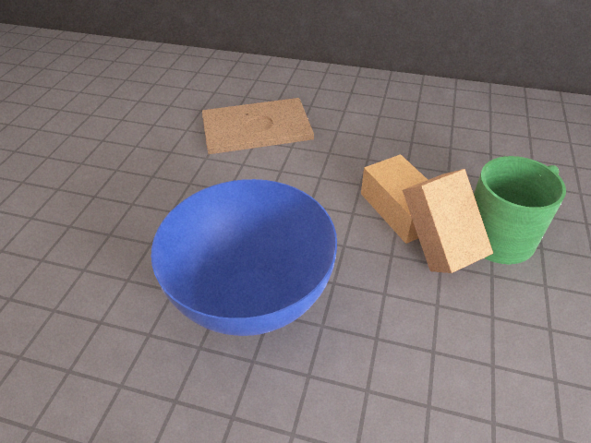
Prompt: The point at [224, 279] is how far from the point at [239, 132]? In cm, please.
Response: 24.6 centimeters.

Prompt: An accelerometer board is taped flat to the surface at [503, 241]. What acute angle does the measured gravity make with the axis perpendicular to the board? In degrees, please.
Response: 90°.

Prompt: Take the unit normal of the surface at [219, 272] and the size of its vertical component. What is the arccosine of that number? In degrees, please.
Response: 43°.

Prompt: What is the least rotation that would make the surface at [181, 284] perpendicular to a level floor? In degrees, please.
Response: 33°.

